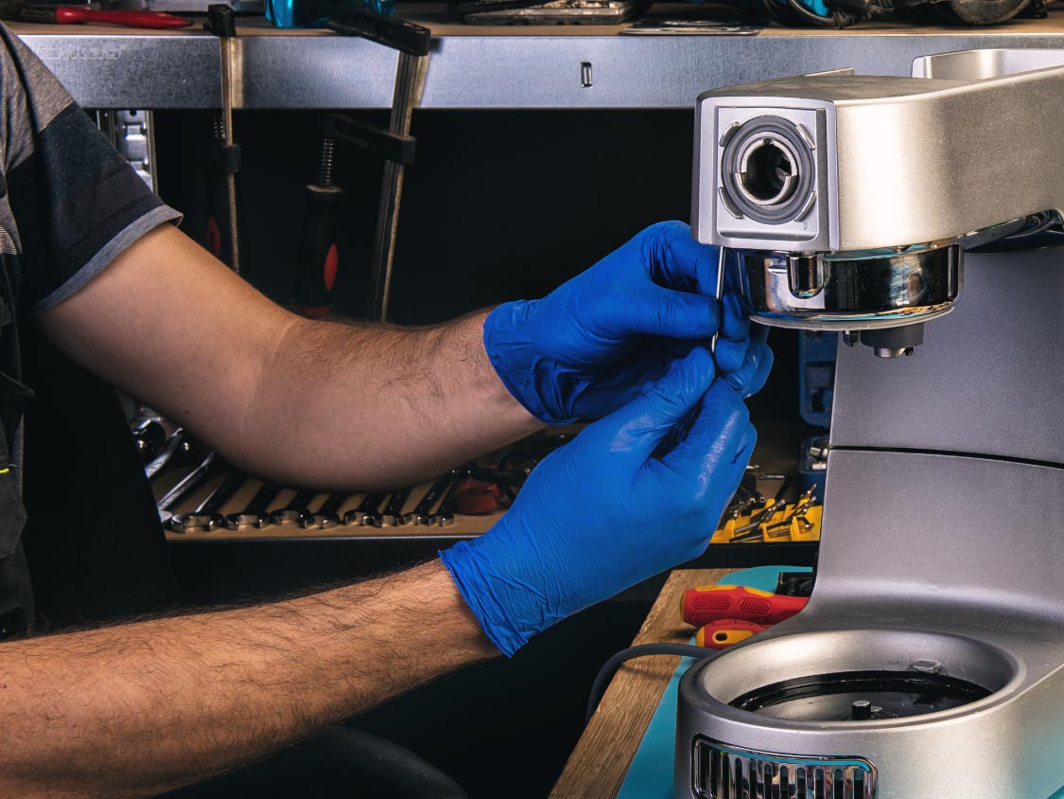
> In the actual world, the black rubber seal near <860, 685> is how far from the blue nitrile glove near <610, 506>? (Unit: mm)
approx. 157 millimetres
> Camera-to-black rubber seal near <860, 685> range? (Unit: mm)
approx. 1106 millimetres
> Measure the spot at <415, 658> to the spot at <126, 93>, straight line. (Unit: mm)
approx. 606 millimetres
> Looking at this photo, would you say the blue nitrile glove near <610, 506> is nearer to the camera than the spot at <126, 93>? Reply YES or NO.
YES
